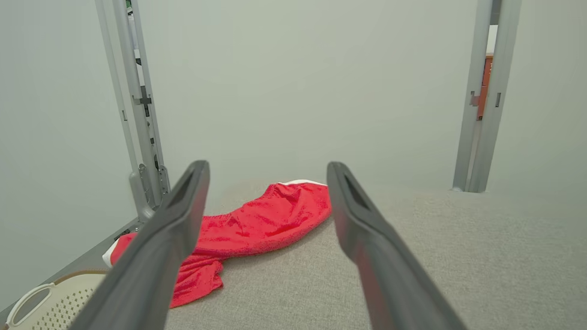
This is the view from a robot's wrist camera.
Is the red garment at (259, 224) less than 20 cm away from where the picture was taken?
No
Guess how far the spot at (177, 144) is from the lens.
105.7 cm
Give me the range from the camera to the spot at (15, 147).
62.5 cm
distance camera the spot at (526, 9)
67.3 cm
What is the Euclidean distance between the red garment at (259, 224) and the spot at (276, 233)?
2.8 cm
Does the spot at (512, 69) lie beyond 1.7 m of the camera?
No
